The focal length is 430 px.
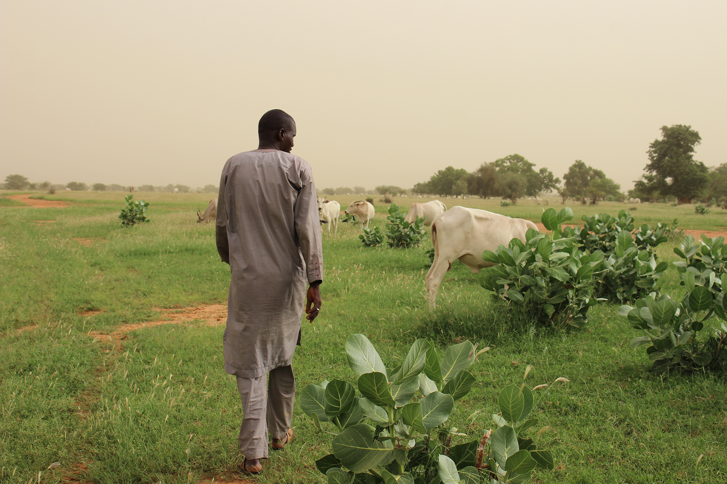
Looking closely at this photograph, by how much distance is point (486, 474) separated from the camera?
1541mm

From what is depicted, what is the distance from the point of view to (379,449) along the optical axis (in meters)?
1.34

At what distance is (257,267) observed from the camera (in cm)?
268

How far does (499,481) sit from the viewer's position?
54.4 inches

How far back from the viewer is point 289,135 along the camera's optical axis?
2914 mm

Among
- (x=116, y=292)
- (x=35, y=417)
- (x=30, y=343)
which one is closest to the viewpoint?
(x=35, y=417)

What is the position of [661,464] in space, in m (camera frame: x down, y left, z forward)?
(1.39, -1.86, 2.72)

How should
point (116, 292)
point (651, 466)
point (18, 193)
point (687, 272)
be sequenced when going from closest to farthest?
point (651, 466), point (687, 272), point (116, 292), point (18, 193)

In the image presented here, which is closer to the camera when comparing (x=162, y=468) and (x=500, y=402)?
(x=500, y=402)

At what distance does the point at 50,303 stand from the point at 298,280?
5589mm

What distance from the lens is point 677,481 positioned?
8.41 feet

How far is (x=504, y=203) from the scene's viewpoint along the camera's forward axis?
41.2 metres

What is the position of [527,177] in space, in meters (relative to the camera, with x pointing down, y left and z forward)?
(-9.95, -25.24, 67.00)

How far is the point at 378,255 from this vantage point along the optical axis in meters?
10.7

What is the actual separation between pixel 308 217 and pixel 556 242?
11.2 feet

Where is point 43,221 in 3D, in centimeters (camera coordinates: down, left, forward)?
(-95, 1443, 1959)

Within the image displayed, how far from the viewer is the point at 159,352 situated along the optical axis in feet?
15.1

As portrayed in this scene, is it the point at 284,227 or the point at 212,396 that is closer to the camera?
the point at 284,227

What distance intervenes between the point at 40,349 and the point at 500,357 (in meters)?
4.74

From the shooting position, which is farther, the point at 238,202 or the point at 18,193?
the point at 18,193

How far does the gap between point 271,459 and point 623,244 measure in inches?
219

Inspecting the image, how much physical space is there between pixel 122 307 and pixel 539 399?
5771mm

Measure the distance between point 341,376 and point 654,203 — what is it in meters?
53.4
